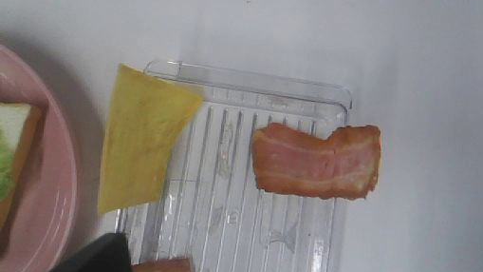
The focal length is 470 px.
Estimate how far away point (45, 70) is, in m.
0.331
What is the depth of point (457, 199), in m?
0.357
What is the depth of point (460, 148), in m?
0.360
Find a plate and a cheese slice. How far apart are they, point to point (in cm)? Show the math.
Plate: at (34, 235), depth ≈ 31.8 cm
Cheese slice: at (150, 109), depth ≈ 28.9 cm
Difference in the image plane ≈ 11.9 cm
Depth difference = 31.8 − 28.9 = 2.9 cm
Straight-line distance = √(difference in the image plane² + depth difference²) = √(11.9² + 2.9²) = 12.2 cm
